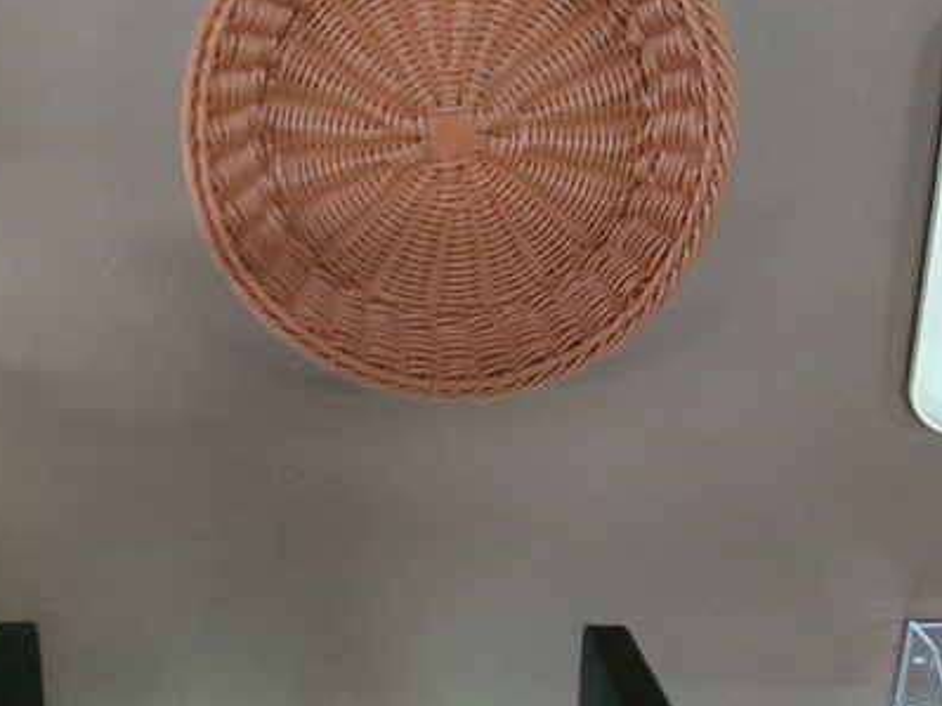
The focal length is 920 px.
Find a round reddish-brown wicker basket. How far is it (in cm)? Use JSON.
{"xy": [461, 86], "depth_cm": 51.5}
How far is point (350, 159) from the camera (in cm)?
53.2
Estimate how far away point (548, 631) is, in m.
0.649
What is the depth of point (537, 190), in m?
0.533
